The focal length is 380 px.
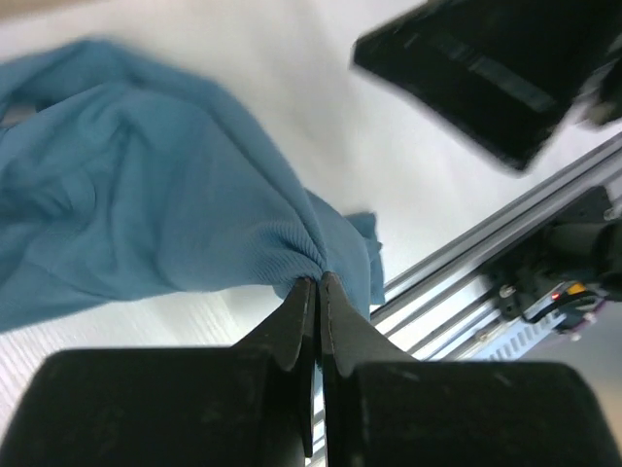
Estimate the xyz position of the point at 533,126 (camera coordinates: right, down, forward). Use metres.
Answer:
(0.068, -0.034, 0.118)

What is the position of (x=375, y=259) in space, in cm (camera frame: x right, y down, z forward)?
(5.5, 2.3, 34.8)

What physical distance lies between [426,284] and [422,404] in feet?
1.183

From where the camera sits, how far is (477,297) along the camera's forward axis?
1.294 feet

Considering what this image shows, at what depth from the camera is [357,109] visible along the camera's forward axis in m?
0.340

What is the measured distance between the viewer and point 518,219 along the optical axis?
409 millimetres

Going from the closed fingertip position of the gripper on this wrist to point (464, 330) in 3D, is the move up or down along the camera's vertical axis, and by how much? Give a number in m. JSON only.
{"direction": "down", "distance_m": 0.080}

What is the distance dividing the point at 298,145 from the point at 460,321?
24.0cm

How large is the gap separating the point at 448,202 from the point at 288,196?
0.189 metres

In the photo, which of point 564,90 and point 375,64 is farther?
point 375,64

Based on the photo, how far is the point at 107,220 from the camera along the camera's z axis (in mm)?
262

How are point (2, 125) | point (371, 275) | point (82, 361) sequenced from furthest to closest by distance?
point (371, 275) → point (2, 125) → point (82, 361)

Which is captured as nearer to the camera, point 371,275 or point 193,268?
point 193,268

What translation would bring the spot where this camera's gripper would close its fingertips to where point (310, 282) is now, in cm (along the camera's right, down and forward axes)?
(-0.3, -0.2, -1.7)

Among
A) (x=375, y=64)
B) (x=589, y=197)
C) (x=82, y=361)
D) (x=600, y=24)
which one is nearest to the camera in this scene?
(x=82, y=361)

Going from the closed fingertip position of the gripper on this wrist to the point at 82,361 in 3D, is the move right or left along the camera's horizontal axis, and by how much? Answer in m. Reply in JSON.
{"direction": "left", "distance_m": 0.022}

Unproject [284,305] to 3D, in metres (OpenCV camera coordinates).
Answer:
(-0.009, 0.021, 0.109)

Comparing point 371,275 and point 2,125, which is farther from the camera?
point 371,275

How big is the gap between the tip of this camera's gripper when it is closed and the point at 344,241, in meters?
0.154

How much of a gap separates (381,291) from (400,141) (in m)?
0.141

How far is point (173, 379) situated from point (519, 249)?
432mm

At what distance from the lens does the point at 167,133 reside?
272 millimetres

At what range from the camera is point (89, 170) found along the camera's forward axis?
260 millimetres

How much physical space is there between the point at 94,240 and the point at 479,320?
362 mm

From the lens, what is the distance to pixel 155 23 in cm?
28.3

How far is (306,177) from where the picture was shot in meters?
0.328

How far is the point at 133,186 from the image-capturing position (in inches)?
10.52
